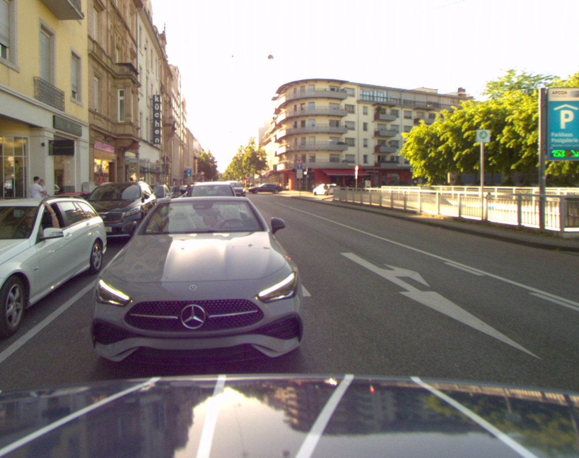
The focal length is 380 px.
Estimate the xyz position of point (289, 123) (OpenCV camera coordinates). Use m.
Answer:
(-0.40, -18.08, 64.06)

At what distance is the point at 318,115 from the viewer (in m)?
61.1

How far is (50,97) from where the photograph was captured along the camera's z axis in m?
12.9

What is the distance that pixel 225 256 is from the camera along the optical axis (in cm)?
374

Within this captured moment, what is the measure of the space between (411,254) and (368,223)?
6.64 metres

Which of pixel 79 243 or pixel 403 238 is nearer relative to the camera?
pixel 79 243

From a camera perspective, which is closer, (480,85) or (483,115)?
(483,115)

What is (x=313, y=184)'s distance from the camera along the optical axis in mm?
61387

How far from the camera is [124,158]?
77.6ft

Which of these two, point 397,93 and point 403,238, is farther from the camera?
point 397,93

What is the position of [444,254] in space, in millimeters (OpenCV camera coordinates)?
(3433, 530, 9566)

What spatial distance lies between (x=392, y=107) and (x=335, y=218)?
58702 mm

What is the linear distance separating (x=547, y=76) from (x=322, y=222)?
45.0m

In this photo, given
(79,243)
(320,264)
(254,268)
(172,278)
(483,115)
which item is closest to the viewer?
(172,278)

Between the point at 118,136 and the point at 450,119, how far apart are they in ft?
87.5

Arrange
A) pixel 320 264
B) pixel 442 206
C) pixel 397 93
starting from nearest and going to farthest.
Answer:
pixel 320 264 → pixel 442 206 → pixel 397 93

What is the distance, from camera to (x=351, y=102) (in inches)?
2526

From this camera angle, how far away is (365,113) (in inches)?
2622

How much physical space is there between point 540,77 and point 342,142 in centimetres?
2524

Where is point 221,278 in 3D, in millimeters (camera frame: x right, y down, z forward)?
(-595, 418, 3162)

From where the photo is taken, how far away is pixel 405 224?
1611 centimetres

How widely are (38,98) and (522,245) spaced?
15699mm

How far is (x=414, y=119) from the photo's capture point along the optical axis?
73.3m
